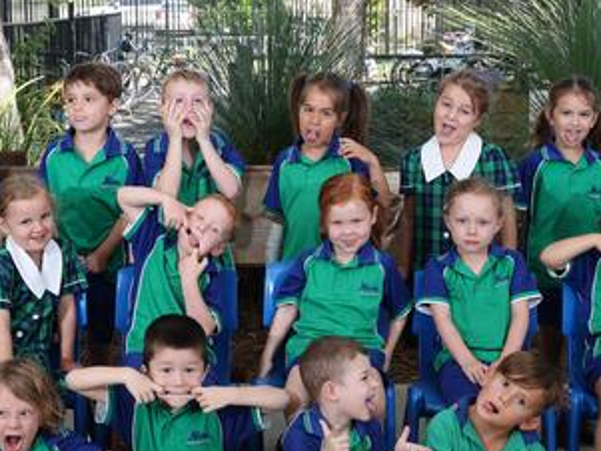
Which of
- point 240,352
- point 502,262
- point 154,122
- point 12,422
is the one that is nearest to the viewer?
point 12,422

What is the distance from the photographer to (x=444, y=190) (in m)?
4.67

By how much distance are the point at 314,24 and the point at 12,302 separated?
293cm

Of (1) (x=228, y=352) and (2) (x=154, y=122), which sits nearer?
(1) (x=228, y=352)

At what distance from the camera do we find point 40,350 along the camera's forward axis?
4.05 m

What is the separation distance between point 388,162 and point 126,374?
311 cm

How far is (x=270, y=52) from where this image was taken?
20.5 ft

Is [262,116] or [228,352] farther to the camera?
[262,116]

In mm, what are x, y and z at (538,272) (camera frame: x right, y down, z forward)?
(803, 159, 4663)

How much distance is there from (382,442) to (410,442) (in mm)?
91

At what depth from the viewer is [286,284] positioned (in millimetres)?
4146

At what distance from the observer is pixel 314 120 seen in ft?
15.0

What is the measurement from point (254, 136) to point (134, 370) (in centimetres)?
257

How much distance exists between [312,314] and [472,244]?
20.3 inches

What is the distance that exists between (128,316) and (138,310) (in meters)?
0.07

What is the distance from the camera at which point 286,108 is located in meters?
6.14

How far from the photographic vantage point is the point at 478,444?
3.58 meters

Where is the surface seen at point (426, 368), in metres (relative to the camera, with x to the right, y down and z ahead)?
(0.38, 0.43, 4.17)

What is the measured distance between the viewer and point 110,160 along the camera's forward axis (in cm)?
461

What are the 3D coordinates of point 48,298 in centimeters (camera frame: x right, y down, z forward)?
(-74, 22, 404)

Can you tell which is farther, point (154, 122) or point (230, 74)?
point (154, 122)

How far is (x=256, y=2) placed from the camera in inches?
258

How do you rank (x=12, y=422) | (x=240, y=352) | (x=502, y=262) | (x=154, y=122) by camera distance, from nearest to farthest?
1. (x=12, y=422)
2. (x=502, y=262)
3. (x=240, y=352)
4. (x=154, y=122)
